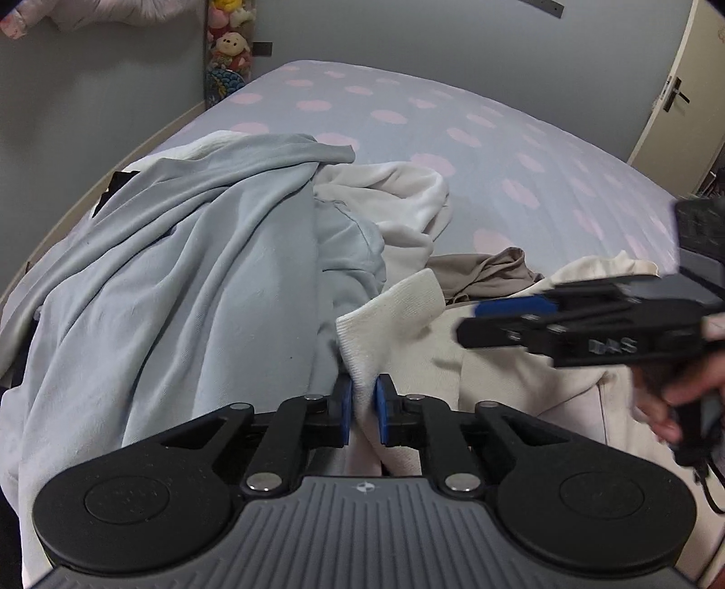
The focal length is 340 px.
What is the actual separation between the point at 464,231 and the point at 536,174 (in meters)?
0.32

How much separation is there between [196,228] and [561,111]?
200.6cm

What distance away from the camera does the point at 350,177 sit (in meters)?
0.31

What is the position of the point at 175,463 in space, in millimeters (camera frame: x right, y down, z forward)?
(-42, 36, 62)

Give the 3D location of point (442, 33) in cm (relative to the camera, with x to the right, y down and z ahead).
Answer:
(40.5, -136.7, 126.7)

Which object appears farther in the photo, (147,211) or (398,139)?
(398,139)

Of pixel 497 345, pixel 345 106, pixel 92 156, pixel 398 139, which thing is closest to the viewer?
pixel 497 345

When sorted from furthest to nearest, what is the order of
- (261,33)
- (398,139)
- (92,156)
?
1. (261,33)
2. (92,156)
3. (398,139)

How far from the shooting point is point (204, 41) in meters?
1.24

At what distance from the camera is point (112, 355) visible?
4.34 inches

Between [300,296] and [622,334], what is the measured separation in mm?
150

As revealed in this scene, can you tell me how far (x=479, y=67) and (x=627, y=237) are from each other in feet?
4.55

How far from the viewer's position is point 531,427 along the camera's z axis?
8.1cm

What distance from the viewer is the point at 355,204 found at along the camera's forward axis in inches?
11.52

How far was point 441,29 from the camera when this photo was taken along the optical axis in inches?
49.29

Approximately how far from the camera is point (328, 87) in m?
0.69

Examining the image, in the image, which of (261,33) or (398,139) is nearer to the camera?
(398,139)

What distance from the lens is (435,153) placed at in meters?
0.52

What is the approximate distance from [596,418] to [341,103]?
0.68 metres

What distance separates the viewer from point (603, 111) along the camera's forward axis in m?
1.32

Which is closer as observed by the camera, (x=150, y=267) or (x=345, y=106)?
(x=150, y=267)

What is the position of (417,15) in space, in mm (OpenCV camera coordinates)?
(274, -1443, 1213)

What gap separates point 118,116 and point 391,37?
4.400 feet
